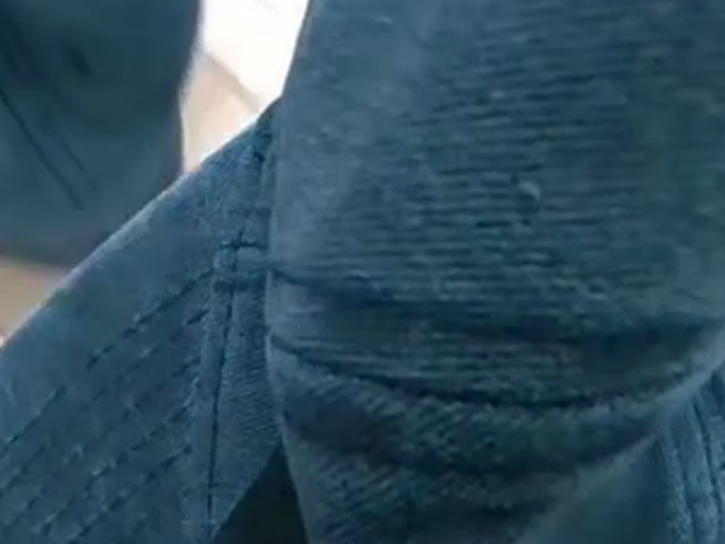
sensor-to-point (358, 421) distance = 7 centimeters
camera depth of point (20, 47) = 26 centimeters
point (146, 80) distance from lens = 29 centimeters
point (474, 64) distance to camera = 7 centimeters
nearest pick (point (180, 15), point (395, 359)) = Point (395, 359)
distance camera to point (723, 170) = 7 centimeters
